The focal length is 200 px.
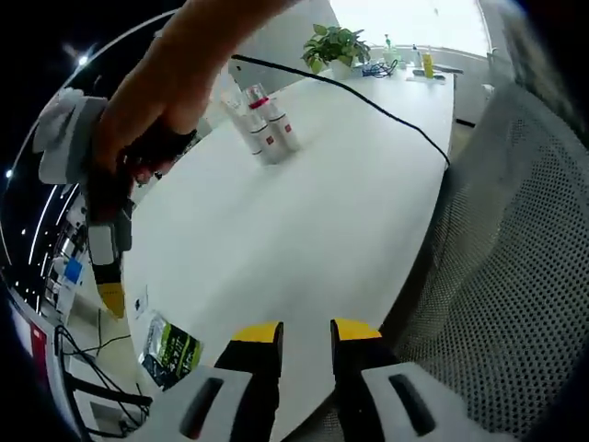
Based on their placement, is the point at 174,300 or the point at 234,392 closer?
the point at 234,392

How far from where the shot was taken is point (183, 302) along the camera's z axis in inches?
9.53

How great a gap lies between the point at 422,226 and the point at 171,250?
438mm

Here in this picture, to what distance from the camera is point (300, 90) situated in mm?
844

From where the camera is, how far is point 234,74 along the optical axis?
8.133 feet

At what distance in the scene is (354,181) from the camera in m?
0.263

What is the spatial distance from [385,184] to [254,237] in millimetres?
194

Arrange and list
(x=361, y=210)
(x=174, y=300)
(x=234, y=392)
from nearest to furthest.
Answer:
(x=234, y=392), (x=361, y=210), (x=174, y=300)

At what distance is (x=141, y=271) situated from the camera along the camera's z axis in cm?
35.2

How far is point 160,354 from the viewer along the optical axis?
0.192 metres

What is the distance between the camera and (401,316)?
14.8 cm

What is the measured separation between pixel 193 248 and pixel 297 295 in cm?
22.7

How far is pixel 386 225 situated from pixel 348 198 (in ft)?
0.220

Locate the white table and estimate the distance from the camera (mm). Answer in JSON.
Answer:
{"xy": [313, 230], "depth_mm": 237}

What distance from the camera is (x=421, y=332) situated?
12.7cm

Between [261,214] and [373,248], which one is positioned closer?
[373,248]

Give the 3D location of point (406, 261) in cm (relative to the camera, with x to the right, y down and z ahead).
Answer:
(10.1, 2.9, 17.1)

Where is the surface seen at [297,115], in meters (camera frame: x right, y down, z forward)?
(-0.019, -0.373, 0.538)
